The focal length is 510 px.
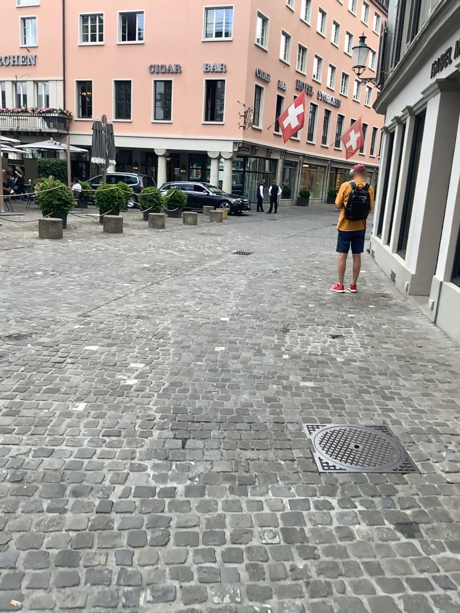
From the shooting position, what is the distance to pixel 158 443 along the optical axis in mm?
2766

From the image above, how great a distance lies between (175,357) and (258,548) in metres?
2.24

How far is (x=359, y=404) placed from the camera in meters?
3.34

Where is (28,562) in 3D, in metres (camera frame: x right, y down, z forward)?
(-0.73, 0.96, 1.87)

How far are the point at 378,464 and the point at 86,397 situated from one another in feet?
5.99

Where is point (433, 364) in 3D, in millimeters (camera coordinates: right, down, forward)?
(1663, 522, 4145)

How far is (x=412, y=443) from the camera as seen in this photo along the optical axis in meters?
2.86

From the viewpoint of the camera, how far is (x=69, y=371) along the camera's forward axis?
12.1 ft

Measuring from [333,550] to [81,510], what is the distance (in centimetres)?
106

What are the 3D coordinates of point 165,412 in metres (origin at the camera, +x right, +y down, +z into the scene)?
(-0.39, 0.69, 3.14)

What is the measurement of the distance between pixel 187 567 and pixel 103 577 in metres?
0.30

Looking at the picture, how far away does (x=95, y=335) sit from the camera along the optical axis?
4.44 m

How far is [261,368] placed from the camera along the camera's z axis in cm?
391

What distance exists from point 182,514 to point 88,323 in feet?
9.37

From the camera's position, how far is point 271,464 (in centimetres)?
260

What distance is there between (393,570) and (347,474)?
66 centimetres

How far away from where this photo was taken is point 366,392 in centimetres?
353

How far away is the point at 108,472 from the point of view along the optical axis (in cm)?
248
